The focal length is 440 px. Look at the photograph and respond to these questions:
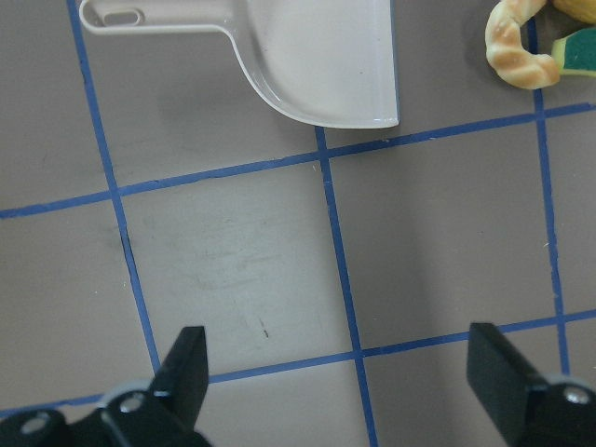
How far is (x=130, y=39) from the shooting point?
46.2 cm

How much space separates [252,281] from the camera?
0.499 m

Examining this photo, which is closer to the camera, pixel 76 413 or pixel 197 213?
pixel 197 213

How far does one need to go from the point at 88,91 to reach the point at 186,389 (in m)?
0.447

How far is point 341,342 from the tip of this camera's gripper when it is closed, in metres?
0.365

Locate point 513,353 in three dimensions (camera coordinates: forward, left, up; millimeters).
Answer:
(117, -56, -35)

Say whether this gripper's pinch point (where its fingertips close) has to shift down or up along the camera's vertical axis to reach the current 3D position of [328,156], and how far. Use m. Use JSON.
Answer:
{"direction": "up", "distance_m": 0.110}

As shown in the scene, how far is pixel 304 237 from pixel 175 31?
244 millimetres

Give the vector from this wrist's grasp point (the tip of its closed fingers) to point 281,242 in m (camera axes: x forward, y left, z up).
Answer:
(0.333, 0.039, 0.016)

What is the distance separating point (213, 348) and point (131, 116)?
278mm

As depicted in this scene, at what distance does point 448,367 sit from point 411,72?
33.9cm

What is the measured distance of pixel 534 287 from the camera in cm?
49.7

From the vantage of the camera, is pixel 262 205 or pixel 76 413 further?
pixel 76 413

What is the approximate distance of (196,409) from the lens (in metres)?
0.127

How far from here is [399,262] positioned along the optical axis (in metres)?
0.494

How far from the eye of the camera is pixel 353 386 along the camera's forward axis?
51.6 centimetres

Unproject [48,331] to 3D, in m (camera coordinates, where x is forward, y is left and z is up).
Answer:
(0.510, 0.302, -0.128)

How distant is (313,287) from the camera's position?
49.9 cm

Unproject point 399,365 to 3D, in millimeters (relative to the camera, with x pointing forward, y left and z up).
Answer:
(512, -111, -168)

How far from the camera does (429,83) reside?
1.530 ft

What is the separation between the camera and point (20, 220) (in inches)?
19.35

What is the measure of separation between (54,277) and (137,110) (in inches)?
8.47

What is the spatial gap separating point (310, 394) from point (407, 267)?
0.623 feet

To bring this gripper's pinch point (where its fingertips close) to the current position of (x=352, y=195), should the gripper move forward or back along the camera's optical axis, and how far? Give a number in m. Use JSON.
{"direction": "forward", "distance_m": 0.325}
